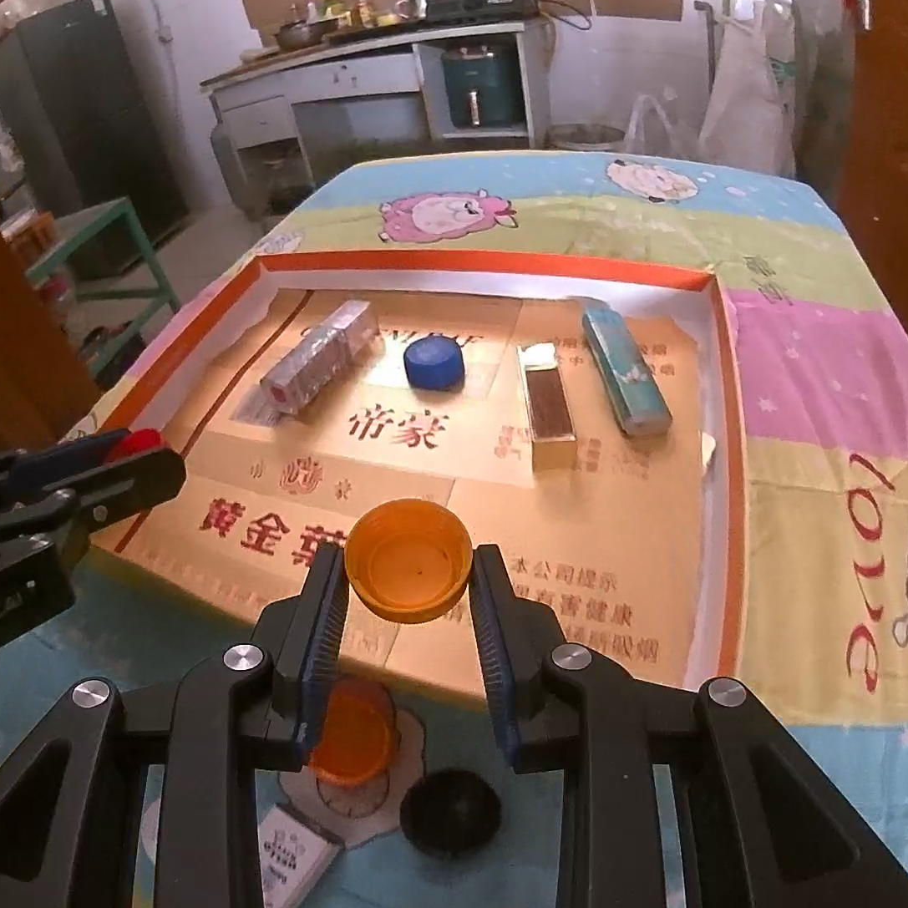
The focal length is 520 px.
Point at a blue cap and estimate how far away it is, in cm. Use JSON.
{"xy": [433, 365], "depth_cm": 24.9}
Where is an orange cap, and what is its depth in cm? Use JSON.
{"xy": [408, 560], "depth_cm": 12.2}
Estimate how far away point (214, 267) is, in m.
1.998
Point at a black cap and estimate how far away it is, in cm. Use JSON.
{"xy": [449, 810], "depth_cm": 12.1}
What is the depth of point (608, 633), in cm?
15.8
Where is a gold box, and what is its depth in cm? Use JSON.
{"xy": [545, 415], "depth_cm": 20.4}
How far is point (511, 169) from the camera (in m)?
0.463
